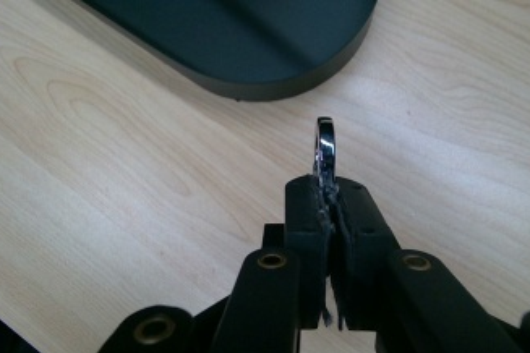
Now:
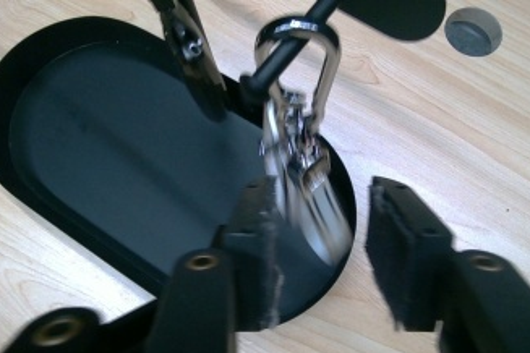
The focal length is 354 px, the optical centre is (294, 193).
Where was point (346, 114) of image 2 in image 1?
out of view
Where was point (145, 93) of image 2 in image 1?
out of view
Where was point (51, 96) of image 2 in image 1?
out of view
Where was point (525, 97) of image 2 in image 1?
out of view
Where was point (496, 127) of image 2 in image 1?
out of view
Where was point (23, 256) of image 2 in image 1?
[16, 33]
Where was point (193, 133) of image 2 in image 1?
out of view
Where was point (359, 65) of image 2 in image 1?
out of view
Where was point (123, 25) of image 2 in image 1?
out of view
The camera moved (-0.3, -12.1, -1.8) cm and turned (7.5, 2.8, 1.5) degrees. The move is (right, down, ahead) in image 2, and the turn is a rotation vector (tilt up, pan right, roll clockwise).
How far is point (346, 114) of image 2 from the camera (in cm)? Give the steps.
Match in image 1: out of view, so can't triangulate
Depth by eye ≈ 28.8 cm
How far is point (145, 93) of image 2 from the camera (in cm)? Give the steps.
Match in image 1: out of view, so can't triangulate
Depth by eye ≈ 28.9 cm
